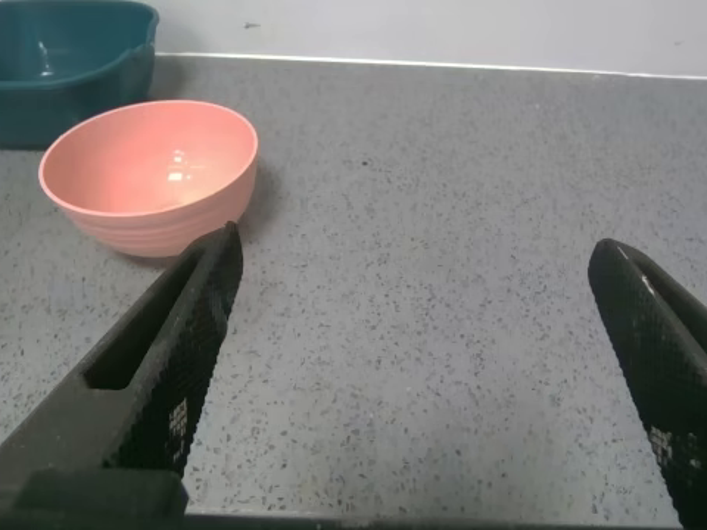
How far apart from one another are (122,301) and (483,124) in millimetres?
420

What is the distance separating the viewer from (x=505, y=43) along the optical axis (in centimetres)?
63.7

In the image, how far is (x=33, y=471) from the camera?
0.06 meters

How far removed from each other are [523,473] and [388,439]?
0.266 feet

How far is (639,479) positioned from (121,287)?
37.9cm

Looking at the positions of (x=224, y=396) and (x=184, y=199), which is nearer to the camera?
(x=224, y=396)

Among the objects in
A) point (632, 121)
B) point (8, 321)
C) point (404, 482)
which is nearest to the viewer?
point (404, 482)

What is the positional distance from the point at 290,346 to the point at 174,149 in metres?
0.24

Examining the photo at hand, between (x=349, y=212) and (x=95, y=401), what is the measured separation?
14.66 inches

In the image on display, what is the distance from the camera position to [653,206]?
0.44 metres

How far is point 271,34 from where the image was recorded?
0.66 metres

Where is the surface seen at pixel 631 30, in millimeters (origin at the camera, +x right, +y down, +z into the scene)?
(364, -308, 608)

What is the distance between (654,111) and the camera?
57.6 cm

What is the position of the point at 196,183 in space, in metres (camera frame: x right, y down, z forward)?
(-0.146, -0.076, 0.455)

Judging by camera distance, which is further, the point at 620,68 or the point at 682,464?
the point at 620,68

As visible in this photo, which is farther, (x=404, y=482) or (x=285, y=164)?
(x=285, y=164)

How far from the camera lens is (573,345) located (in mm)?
334

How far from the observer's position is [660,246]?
405mm

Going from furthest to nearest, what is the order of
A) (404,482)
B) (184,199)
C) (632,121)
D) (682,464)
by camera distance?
(632,121), (184,199), (404,482), (682,464)

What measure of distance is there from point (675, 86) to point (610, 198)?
0.31 meters

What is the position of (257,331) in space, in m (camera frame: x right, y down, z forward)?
(-0.068, 0.048, 0.345)

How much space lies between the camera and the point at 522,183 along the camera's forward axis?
0.47 m

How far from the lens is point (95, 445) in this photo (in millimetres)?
67
